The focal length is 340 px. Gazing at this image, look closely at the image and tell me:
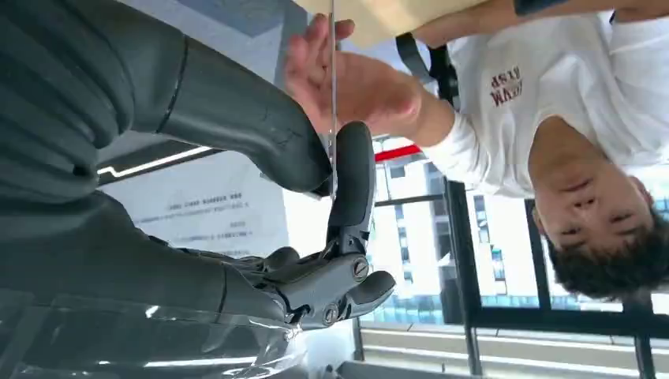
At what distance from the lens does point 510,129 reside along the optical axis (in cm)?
69.9

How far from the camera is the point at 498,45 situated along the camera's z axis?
0.70 meters

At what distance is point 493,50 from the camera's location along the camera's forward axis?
708 millimetres

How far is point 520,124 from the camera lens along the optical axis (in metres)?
0.69

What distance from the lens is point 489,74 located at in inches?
28.10

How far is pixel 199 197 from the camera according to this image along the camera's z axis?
12.059 ft

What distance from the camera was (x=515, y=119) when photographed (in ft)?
2.27

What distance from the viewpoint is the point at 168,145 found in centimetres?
366.0
